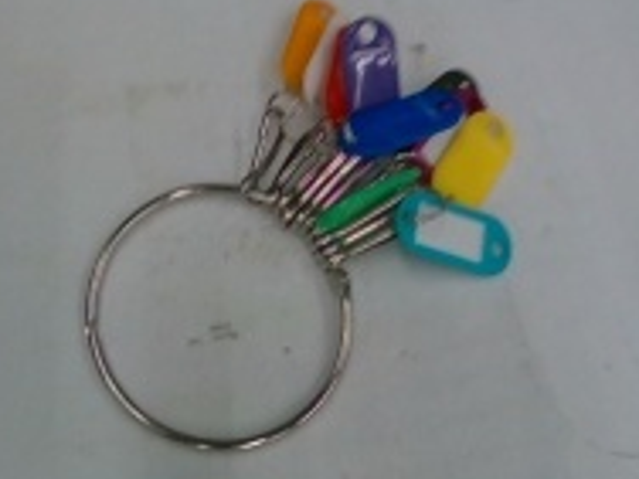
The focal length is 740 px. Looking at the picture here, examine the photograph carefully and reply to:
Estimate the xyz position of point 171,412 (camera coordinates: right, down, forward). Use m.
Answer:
(-0.045, 0.052, 0.223)

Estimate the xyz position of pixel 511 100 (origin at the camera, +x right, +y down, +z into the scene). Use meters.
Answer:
(0.075, -0.056, 0.299)

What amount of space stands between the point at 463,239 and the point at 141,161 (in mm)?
115

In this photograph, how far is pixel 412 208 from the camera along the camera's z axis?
0.254 metres

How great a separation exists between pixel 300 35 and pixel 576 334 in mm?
146

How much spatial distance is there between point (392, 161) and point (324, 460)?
10.0cm

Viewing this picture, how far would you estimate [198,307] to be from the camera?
0.785 ft

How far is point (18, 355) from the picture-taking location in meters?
0.221

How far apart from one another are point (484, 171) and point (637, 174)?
6.9 cm

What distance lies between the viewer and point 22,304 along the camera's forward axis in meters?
0.227

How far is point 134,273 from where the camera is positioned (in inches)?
9.43

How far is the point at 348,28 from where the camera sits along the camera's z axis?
0.268m

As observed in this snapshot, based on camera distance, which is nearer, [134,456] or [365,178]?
[134,456]

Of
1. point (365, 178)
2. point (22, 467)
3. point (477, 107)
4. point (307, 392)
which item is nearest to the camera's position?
point (22, 467)

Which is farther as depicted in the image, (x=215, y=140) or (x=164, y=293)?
(x=215, y=140)

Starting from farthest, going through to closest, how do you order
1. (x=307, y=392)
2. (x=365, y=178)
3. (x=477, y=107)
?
(x=477, y=107)
(x=365, y=178)
(x=307, y=392)

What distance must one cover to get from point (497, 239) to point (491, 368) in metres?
0.045

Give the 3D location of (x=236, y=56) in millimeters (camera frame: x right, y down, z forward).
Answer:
(-33, -72, 284)

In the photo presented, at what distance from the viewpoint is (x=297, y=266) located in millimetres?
252

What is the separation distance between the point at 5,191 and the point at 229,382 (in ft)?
0.325

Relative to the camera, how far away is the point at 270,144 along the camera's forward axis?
26.8cm

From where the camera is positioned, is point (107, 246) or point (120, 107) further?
point (120, 107)

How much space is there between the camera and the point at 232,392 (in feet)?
0.751
